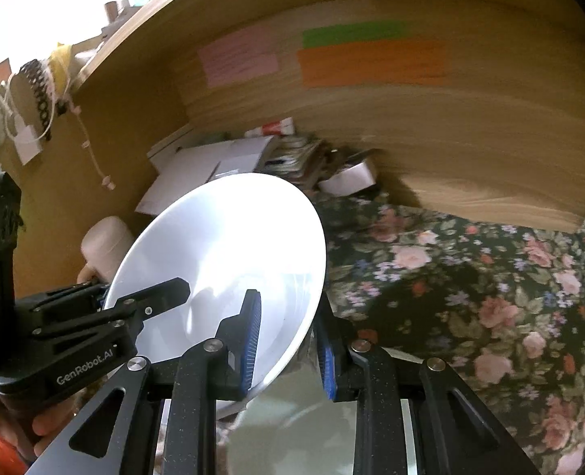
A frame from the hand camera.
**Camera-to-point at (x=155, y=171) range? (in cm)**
39.1 centimeters

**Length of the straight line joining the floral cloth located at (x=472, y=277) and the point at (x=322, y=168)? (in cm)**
25.9 centimeters

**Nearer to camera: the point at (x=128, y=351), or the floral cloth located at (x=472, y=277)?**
the point at (x=128, y=351)

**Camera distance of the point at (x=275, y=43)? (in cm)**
28.3 centimeters

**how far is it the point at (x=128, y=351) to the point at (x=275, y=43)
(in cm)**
39.0 centimeters

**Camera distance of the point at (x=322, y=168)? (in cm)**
35.4 centimeters

